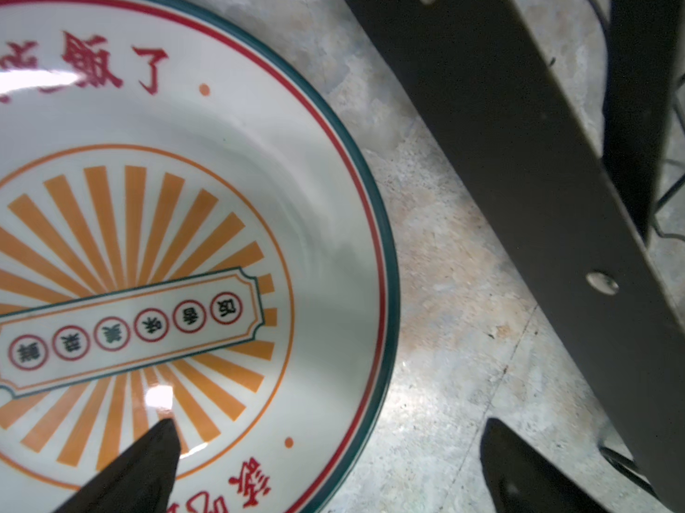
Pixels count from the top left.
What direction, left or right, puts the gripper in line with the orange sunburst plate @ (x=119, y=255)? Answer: Left
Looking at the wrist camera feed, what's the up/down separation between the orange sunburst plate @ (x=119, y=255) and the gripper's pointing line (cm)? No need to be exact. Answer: Up 3 centimeters
